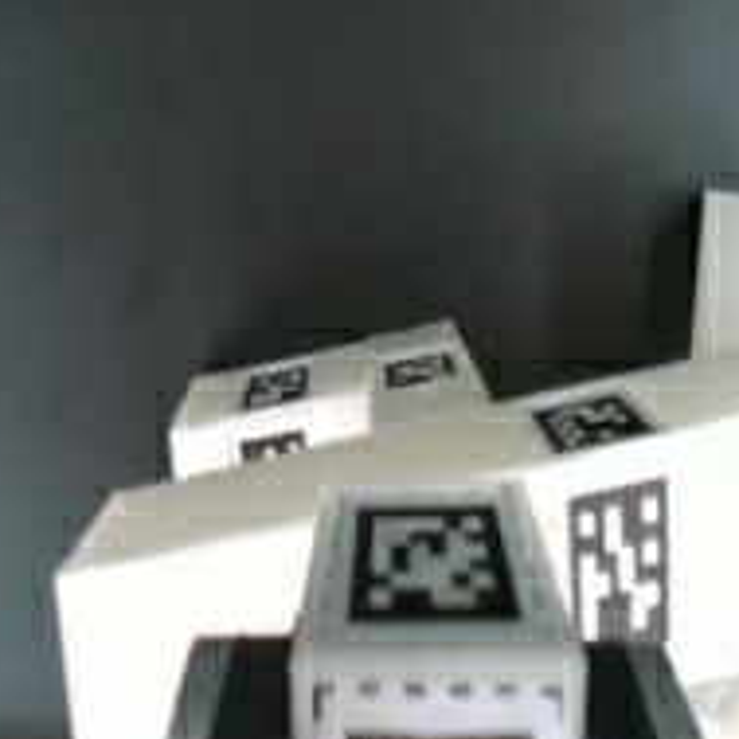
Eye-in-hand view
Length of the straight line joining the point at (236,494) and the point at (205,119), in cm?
Roughly 9.9cm.

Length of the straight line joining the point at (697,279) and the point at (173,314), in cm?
Roughly 18.4cm.

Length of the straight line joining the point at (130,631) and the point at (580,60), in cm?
Roughly 17.0cm.

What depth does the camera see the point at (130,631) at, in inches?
The camera is 4.9in from the point at (130,631).

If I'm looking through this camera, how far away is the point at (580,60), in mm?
Roughly 208mm from the viewpoint.

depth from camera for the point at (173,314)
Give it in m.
Depth: 0.215m.

